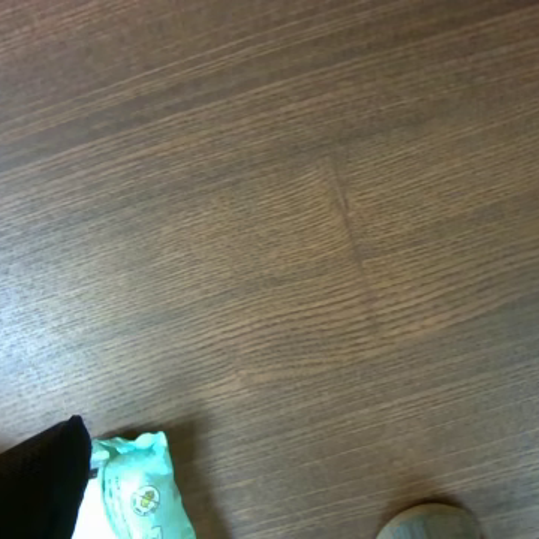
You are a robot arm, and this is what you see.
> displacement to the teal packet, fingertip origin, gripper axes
79 mm to the left, 118 mm down and 77 mm forward from the fingertips.
